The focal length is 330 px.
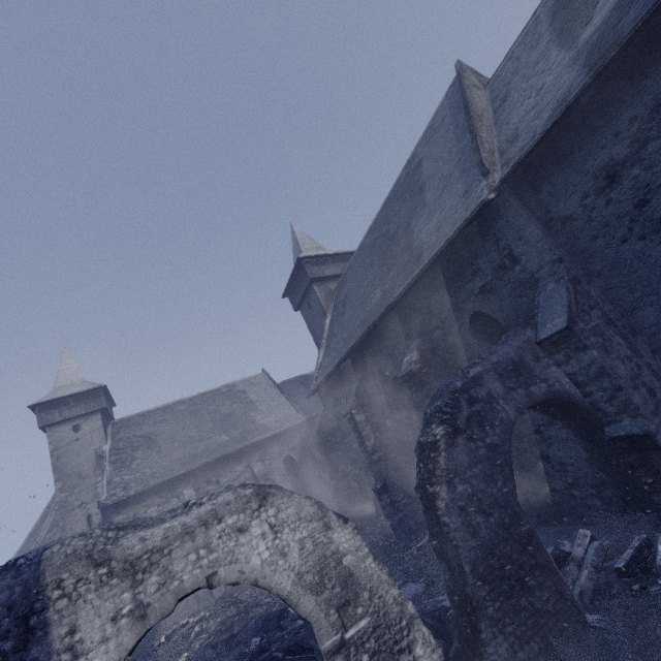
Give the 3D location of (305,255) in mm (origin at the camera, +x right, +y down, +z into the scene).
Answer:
(-1616, -4783, 21109)

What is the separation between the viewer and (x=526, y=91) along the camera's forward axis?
7.99m

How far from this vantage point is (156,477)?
20375mm

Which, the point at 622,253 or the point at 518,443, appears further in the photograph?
the point at 518,443

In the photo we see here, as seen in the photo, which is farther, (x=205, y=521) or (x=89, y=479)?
(x=89, y=479)

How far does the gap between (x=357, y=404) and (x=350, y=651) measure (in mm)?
8770

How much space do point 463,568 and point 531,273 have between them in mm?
5871

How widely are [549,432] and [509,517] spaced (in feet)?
11.6

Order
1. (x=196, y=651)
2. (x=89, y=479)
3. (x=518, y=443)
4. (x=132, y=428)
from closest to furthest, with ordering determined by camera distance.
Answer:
(x=518, y=443) < (x=196, y=651) < (x=89, y=479) < (x=132, y=428)

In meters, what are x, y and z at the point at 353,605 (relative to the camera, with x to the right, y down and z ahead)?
(0.35, 4.11, 4.93)

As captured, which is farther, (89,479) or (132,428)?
(132,428)

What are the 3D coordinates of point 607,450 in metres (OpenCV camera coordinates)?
(5.61, 2.43, 6.69)

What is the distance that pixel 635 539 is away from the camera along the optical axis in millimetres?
5539

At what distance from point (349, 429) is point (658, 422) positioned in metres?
12.0

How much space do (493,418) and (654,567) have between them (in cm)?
307

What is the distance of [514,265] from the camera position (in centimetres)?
752

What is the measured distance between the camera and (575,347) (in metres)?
5.78

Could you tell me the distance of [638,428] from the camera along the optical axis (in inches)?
201

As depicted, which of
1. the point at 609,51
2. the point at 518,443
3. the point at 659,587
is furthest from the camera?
the point at 518,443

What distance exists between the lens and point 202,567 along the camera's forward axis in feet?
15.5

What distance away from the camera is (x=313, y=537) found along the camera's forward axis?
17.2ft

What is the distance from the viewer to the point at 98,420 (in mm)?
23141

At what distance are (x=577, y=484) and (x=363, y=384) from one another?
304 inches
